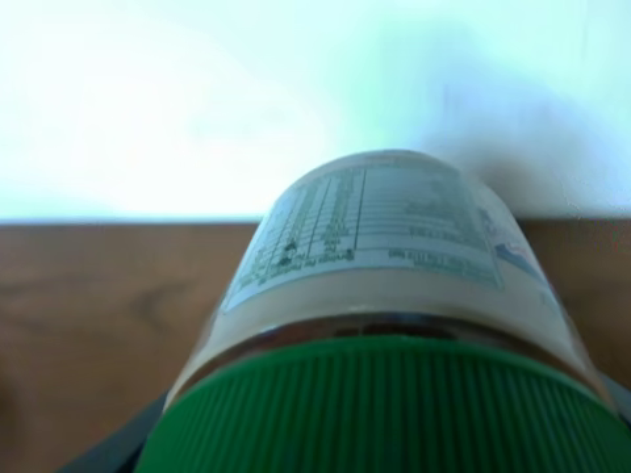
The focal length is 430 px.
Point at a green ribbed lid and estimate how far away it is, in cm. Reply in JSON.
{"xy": [531, 427], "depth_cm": 5.0}
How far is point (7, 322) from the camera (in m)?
0.45
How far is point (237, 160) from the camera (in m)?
0.38
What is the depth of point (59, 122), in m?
0.35
